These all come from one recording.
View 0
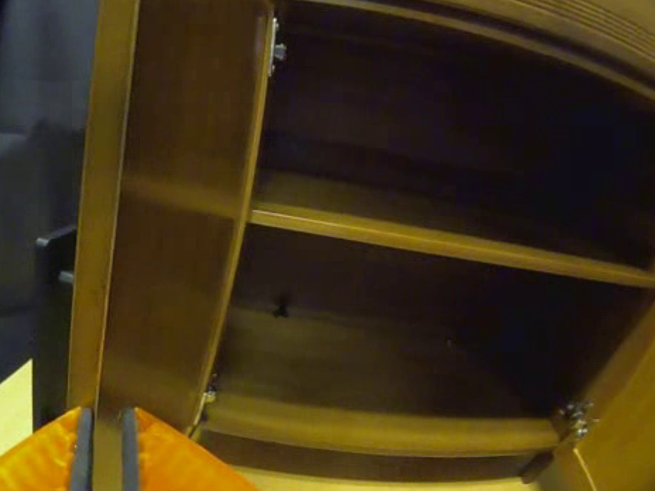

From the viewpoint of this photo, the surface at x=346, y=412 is 54.9 cm away.
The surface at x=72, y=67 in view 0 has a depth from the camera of 52.8 cm.
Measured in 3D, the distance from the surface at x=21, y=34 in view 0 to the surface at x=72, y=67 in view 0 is 9.7 cm.
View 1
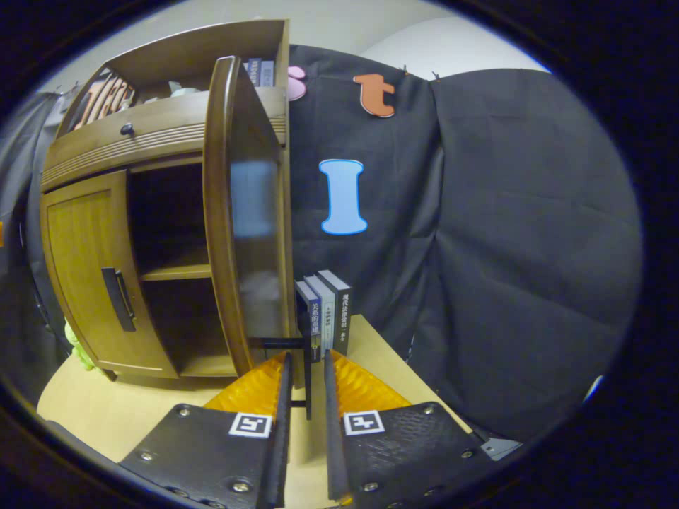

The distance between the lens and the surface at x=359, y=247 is 22.0 cm.
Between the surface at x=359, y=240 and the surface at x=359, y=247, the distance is 0.7 cm.
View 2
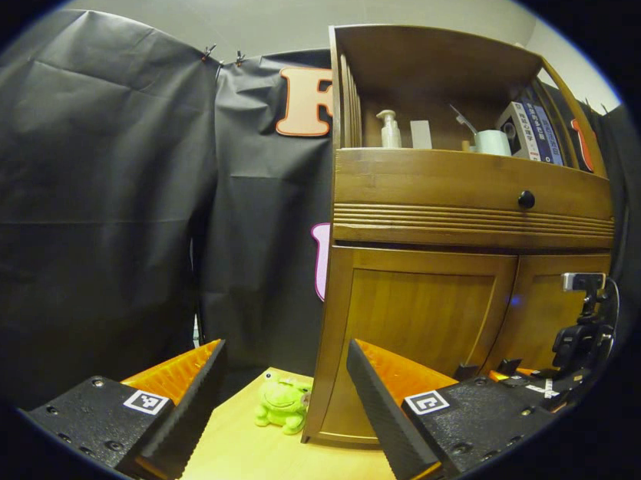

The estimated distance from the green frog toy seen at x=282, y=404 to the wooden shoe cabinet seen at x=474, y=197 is 58.6 cm.
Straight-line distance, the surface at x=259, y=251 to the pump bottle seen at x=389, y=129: 48.8 cm.
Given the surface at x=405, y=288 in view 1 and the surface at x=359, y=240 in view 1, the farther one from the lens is the surface at x=405, y=288 in view 1.
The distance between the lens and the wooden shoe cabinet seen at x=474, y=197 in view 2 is 26.4 cm.
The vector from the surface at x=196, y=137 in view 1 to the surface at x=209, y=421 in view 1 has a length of 11.2 cm.
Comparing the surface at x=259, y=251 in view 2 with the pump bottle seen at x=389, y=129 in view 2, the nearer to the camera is the pump bottle seen at x=389, y=129 in view 2.
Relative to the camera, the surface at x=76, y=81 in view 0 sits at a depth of 54.0 cm.
